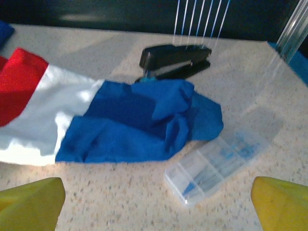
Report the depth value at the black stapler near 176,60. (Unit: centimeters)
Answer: About 27.9 cm from the camera.
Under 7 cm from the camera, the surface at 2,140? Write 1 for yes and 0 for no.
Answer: 0
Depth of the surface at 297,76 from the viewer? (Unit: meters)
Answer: That's 0.353 m.
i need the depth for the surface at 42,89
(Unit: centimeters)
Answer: Roughly 24.6 cm from the viewpoint.
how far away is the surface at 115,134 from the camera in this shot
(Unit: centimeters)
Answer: The surface at 115,134 sits about 19.1 cm away.
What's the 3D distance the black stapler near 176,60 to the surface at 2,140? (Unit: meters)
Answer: Close to 0.229 m.
